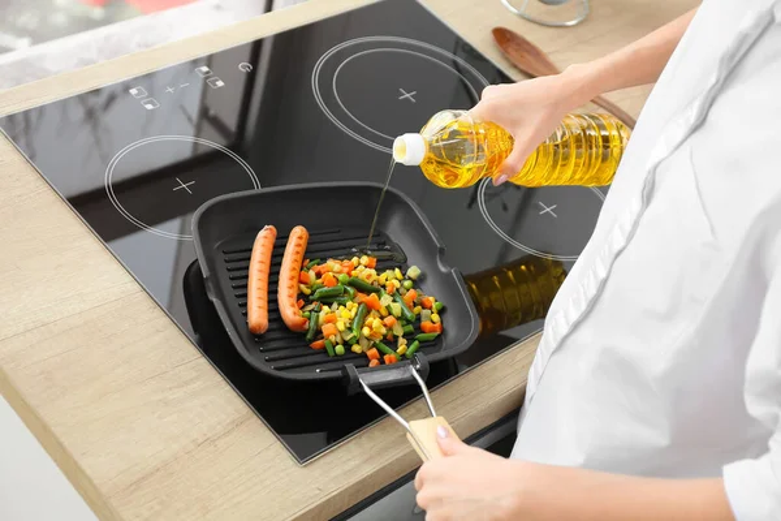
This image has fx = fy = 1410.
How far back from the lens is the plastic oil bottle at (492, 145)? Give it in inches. 57.2in from the camera.
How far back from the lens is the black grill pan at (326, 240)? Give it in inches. 57.8in from the camera.
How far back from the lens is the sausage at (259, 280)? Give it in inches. 53.6in from the camera.
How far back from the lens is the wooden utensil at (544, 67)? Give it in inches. 69.5in from the camera.
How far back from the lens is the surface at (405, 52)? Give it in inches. 70.3in from the camera.
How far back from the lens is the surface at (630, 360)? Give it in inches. 48.7in from the camera.
